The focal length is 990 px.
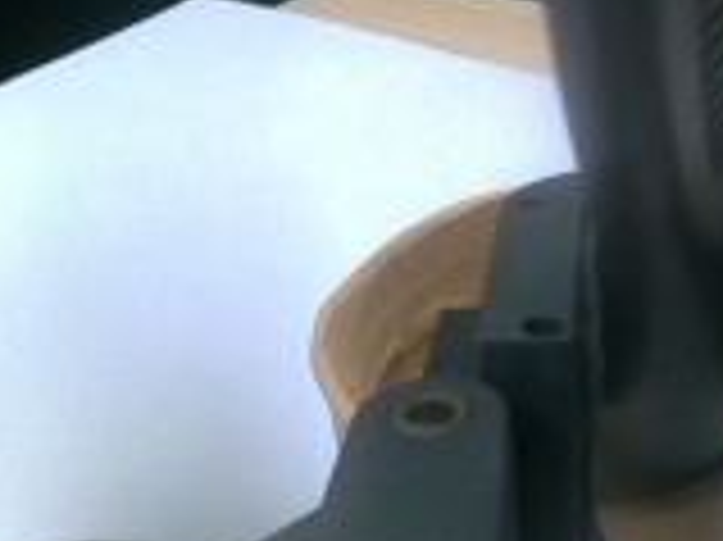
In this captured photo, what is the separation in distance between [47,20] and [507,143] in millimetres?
1132

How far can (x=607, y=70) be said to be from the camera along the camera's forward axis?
6.9cm

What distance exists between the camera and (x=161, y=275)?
1.056 feet

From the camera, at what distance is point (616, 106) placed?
0.071 m

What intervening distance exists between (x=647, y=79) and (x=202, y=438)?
20.3cm

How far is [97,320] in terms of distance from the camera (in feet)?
1.019

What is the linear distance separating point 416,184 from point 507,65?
0.122 metres

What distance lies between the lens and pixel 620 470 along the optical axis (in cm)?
8.9

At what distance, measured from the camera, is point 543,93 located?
0.361m

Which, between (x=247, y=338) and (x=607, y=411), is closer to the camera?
(x=607, y=411)

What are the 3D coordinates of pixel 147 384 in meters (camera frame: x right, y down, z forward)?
(-0.053, 0.029, 0.278)

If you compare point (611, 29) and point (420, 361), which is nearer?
point (611, 29)

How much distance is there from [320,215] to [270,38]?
175 millimetres

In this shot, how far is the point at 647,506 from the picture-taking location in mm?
88

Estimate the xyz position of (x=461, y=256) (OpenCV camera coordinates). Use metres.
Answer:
(0.017, -0.002, 0.166)

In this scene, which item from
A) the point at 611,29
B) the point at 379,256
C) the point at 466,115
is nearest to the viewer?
the point at 611,29

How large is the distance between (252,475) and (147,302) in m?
0.089

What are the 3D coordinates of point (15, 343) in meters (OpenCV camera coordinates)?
(-0.095, 0.020, 0.312)

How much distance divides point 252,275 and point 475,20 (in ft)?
0.752

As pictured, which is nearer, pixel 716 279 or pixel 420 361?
pixel 716 279

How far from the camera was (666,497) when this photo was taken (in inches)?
3.46

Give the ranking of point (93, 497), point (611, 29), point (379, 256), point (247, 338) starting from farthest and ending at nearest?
point (247, 338) > point (93, 497) > point (379, 256) > point (611, 29)

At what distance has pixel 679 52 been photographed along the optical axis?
0.066 meters
